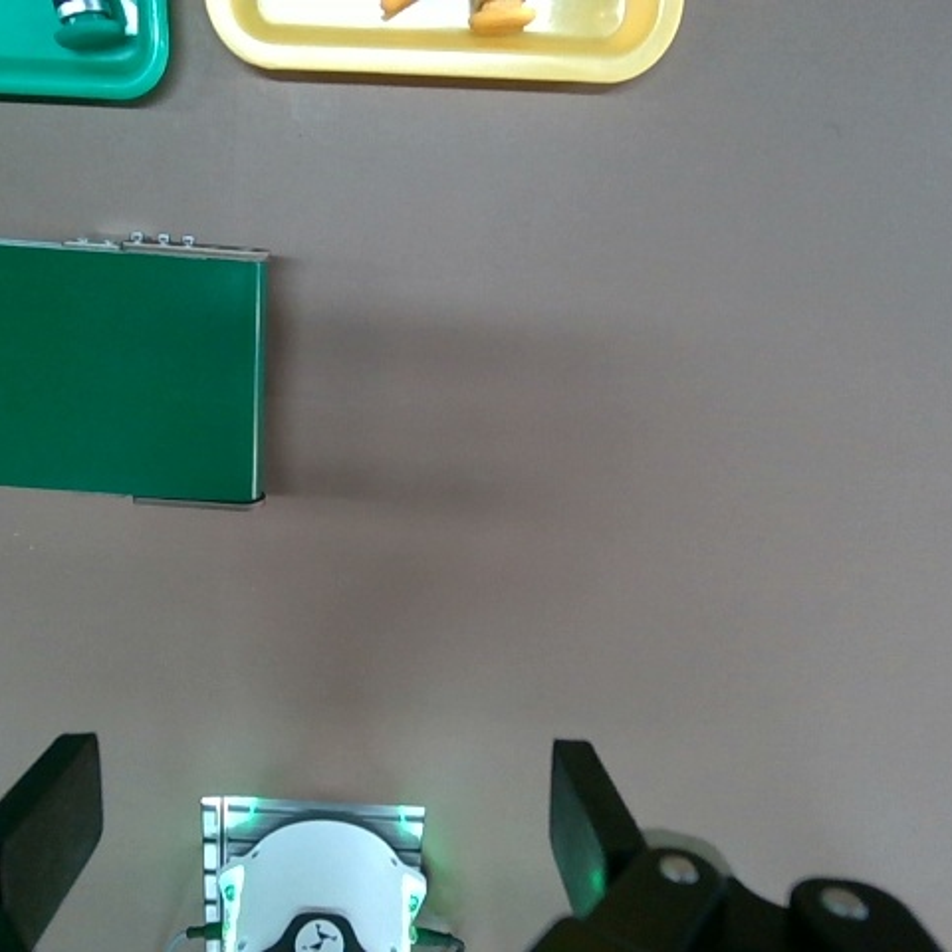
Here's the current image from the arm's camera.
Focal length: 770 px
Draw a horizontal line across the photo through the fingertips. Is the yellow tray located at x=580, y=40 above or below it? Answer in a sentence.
The yellow tray located at x=580, y=40 appears above the fingertips in the photo.
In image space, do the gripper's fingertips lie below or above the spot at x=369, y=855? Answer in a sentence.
The gripper's fingertips appear above the spot at x=369, y=855 in the image.
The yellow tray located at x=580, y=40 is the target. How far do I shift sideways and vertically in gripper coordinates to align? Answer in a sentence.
It's 0.129 m to the right and 0.282 m up.
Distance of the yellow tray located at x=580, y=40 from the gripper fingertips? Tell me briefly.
Close to 0.442 m.
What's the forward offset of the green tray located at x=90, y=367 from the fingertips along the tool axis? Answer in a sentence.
I'd say 0.303 m.
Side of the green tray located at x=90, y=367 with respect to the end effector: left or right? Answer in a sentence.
I'm going with left.
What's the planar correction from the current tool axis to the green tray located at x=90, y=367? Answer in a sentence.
To center the green tray located at x=90, y=367 on the tool axis, the gripper moves 0.160 m to the left and 0.092 m up.
